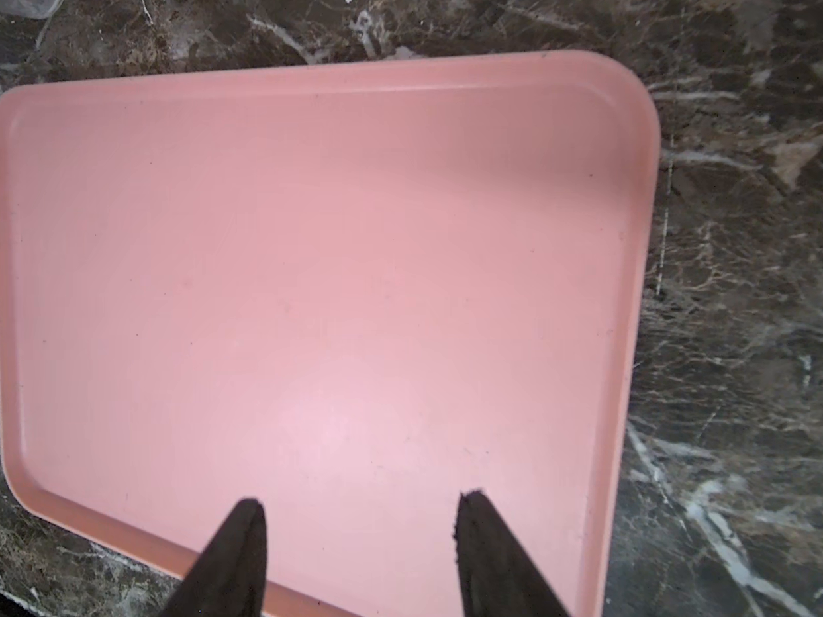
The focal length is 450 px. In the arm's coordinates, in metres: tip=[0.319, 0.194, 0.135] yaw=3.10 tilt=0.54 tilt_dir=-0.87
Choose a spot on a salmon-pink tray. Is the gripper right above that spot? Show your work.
Salmon-pink tray: pixel (316, 271)
Where the gripper would land: (456, 364)
Error right in the picture ≈ -0.071 m
Error up in the picture ≈ 0.038 m
Picture right, in the arm's axes = (cos(yaw), sin(yaw)) = (cos(3.10), sin(3.10)) = (-0.999, 0.042)
Picture up, in the arm's axes = (-sin(yaw), cos(yaw)) = (-0.042, -0.999)
Move = error right * picture right + error up * picture up = -0.071 * (-0.999, 0.042) + 0.038 * (-0.042, -0.999) = (0.069, -0.041) m
New position = tip + move = (0.319, 0.194) + (0.069, -0.041) = (0.388, 0.153) m
Length of the move = sqrt(0.069^2 + (-0.041)^2) = 0.080 m
Lined up (within 0.02 m)? 0.080 >= 0.02, so no
